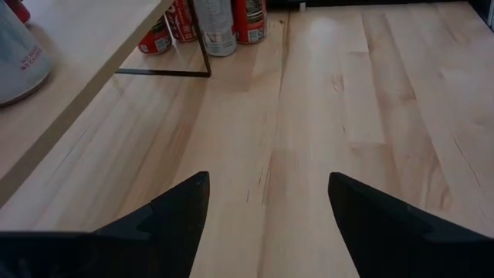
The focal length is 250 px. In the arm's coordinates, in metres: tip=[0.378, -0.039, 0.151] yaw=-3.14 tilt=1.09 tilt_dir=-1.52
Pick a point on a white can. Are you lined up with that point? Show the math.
White can: pixel (25, 62)
Spot straight below the gripper: below the picture
Offset right in the picture ≈ -0.163 m
Offset up in the picture ≈ 0.094 m
Picture right, in the arm's axes = (cos(yaw), sin(yaw)) = (cos(-3.14), sin(-3.14)) = (-1.000, -0.002)
Picture up, in the arm's axes = (-sin(yaw), cos(yaw)) = (0.002, -1.000)
Move = offset right * picture right + offset up * picture up = -0.163 * (-1.000, -0.002) + 0.094 * (0.002, -1.000) = (0.163, -0.094) m
Goal = tip + move = (0.378, -0.039) + (0.163, -0.094) = (0.541, -0.133) m
Length of the move = sqrt(0.163^2 + (-0.094)^2) = 0.188 m
Lined up (within 0.02 m)? 0.188 >= 0.02, so no
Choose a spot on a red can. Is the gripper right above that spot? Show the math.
Red can: pixel (255, 23)
Spot straight below the gripper: below the picture
Offset right in the picture ≈ -0.008 m
Offset up in the picture ≈ 0.374 m
Picture right, in the arm's axes = (cos(yaw), sin(yaw)) = (cos(-3.14), sin(-3.14)) = (-1.000, -0.002)
Picture up, in the arm's axes = (-sin(yaw), cos(yaw)) = (0.002, -1.000)
Move = offset right * picture right + offset up * picture up = -0.008 * (-1.000, -0.002) + 0.374 * (0.002, -1.000) = (0.009, -0.374) m
Goal = tip + move = (0.378, -0.039) + (0.009, -0.374) = (0.387, -0.413) m
Length of the move = sqrt(0.009^2 + (-0.374)^2) = 0.374 m
Lined up (within 0.02 m)? 0.374 >= 0.02, so no
